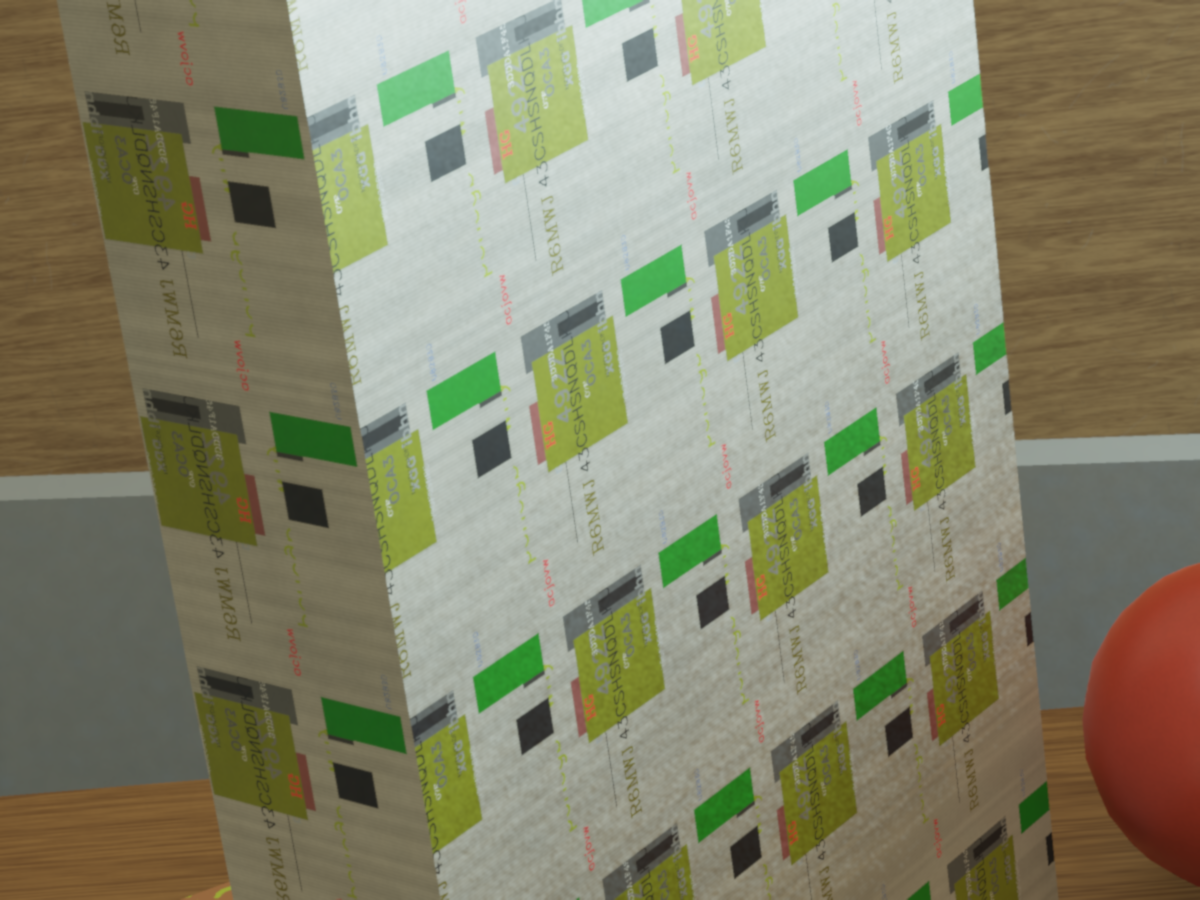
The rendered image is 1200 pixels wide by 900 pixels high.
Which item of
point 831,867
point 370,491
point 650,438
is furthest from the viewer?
point 831,867

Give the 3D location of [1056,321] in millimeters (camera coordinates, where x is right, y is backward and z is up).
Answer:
(398, -3156, 112)

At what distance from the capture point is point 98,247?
10.445 feet

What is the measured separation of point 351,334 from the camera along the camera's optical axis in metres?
0.596

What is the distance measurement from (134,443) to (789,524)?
2.592 m

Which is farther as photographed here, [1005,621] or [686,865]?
[1005,621]

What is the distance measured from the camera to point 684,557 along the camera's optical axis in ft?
2.225

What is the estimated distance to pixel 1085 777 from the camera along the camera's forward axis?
2.844 ft

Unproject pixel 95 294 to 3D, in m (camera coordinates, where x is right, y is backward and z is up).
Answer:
(-0.446, -3.201, 0.137)

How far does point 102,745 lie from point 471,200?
0.667 meters

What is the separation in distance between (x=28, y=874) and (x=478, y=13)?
1.165 ft

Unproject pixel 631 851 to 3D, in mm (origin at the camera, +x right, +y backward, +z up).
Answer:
(6, -678, -75)

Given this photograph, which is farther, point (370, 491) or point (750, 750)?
point (750, 750)

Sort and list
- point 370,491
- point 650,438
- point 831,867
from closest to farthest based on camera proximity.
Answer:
point 370,491 → point 650,438 → point 831,867

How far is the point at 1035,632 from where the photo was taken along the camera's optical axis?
1.154 metres

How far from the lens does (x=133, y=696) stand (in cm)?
123.8

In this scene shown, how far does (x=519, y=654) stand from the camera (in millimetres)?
643

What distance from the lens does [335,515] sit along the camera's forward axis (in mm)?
613

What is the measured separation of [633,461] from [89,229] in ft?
8.413

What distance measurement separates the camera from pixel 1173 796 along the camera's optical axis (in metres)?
0.776

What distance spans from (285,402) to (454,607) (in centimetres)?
4.8

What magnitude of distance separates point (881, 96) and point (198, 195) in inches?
6.41
